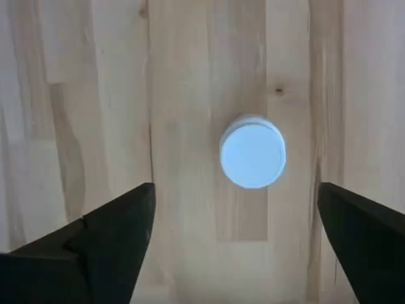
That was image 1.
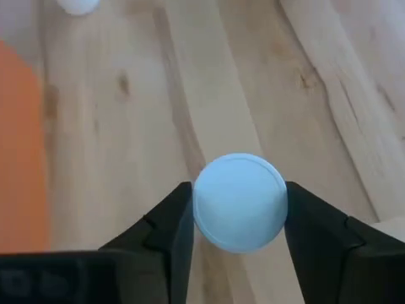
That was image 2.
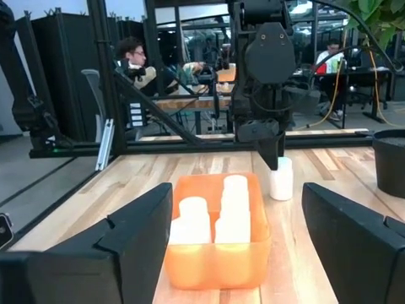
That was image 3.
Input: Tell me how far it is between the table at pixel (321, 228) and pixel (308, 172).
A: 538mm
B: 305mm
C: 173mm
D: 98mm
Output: A
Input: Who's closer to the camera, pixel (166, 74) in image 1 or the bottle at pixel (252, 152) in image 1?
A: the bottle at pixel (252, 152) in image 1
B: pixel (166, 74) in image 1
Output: A
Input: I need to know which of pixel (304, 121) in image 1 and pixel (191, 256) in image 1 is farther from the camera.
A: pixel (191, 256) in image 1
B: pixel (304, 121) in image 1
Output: A
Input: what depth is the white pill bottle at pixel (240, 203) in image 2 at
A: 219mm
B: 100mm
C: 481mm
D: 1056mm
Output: B
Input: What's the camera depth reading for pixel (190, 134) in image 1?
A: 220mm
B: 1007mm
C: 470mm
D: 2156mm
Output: A
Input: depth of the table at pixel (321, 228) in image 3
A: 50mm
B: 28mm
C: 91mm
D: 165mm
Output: C
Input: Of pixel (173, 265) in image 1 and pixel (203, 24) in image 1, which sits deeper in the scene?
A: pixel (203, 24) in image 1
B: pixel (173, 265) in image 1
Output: B
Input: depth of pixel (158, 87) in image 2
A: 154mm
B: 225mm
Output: B
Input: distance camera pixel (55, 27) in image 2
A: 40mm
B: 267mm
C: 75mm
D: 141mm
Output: B
